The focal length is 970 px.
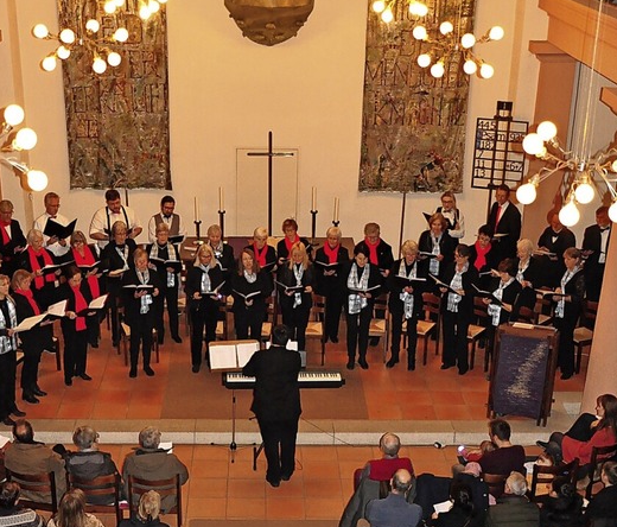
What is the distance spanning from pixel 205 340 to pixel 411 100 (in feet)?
17.2

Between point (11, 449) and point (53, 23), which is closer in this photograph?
point (11, 449)

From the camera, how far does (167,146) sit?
605 inches

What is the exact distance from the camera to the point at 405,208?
1576cm

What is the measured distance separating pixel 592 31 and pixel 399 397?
5007 millimetres

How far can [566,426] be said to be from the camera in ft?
37.9

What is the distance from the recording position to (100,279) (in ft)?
43.3

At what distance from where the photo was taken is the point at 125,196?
15.6 meters

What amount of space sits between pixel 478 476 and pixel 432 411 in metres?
3.13

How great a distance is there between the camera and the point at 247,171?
1560 centimetres

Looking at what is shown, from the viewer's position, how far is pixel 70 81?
14911 mm

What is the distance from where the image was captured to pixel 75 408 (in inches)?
455

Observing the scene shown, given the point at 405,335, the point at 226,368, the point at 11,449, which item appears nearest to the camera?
the point at 11,449

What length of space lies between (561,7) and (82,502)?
9.26 m

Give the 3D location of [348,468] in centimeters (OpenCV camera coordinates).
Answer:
(44, 227, 1081)

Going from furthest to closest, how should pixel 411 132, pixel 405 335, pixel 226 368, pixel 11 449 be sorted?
pixel 411 132, pixel 405 335, pixel 226 368, pixel 11 449

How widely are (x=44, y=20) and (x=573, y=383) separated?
30.4 ft

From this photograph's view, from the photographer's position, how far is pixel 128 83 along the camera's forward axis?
15.0 meters

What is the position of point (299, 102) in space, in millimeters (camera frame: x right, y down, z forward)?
(-141, -2543, 15389)

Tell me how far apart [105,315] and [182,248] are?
158cm

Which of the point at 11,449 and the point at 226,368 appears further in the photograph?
the point at 226,368

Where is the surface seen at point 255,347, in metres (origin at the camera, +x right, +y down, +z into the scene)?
(-0.57, 0.90, 10.43)

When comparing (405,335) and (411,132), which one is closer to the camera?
(405,335)
